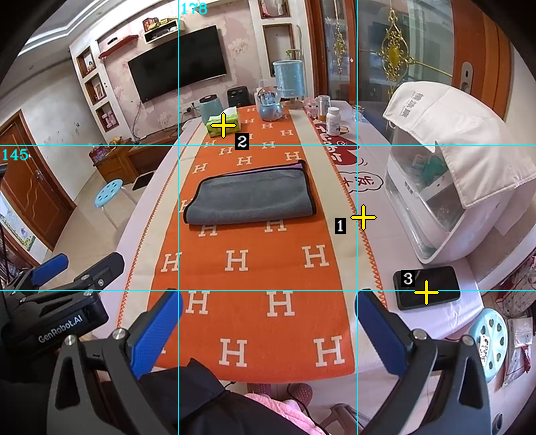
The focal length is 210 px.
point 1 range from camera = 41.3 centimeters
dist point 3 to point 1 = 21.0 centimeters
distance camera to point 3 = 27.8 centimeters
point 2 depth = 73.3 centimeters
